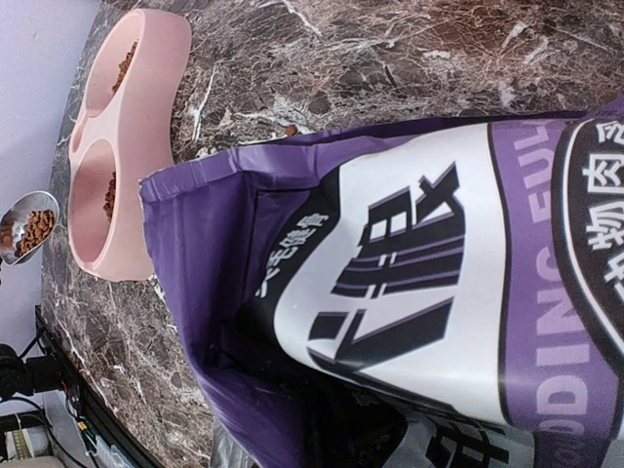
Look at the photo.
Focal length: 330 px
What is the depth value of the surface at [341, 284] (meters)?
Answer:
The depth is 0.069 m.
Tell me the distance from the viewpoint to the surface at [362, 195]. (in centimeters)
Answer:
About 8.3 cm.
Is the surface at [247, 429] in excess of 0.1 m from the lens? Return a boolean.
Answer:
false
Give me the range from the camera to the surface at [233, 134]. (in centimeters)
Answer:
About 24.3 cm.
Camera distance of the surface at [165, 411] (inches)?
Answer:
About 11.0 in.
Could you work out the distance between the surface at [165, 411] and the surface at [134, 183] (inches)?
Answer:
About 8.6 in apart.
